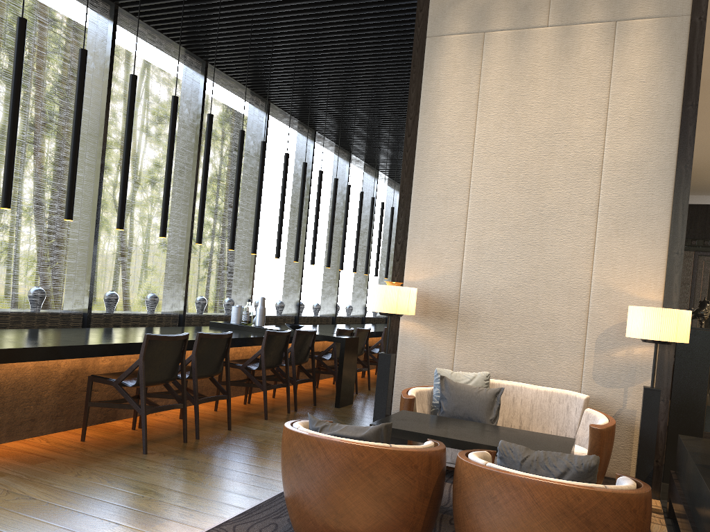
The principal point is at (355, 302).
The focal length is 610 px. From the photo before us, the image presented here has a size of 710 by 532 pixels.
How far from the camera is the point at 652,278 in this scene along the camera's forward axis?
4326 millimetres

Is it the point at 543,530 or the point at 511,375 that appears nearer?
the point at 543,530

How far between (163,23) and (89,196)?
6.67 feet

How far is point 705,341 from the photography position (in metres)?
4.62

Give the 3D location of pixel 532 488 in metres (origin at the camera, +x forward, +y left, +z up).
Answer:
(2.27, -0.66, -0.69)

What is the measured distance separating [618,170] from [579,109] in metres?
0.54

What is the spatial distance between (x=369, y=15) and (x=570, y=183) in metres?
2.78

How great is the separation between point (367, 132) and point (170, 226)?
157 inches

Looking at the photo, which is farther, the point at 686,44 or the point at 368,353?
the point at 368,353

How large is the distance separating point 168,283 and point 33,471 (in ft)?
13.1

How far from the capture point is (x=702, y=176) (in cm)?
1285

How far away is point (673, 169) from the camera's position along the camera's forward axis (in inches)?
169

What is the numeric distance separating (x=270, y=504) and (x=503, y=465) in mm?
1558

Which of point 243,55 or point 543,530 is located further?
point 243,55

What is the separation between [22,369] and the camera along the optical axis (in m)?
4.24

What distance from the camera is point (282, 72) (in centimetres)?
775

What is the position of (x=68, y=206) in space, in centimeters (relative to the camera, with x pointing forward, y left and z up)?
(451, 211, 71)

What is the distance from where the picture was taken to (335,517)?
8.64ft

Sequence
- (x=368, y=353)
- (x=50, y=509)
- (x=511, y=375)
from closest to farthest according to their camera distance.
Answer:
(x=50, y=509), (x=511, y=375), (x=368, y=353)

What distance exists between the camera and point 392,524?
8.66 feet

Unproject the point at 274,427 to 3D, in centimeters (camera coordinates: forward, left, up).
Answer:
(539, 70, -110)

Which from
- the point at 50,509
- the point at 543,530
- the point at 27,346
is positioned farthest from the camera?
the point at 27,346

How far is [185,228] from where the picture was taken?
7.61m
